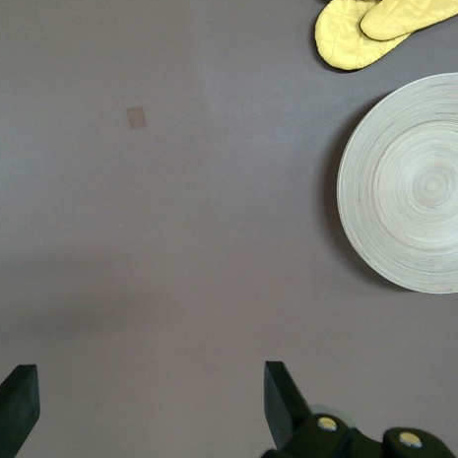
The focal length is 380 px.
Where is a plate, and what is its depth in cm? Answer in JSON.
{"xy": [421, 186], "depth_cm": 54.0}
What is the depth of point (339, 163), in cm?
55.0
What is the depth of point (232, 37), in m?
0.528
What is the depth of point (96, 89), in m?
0.537
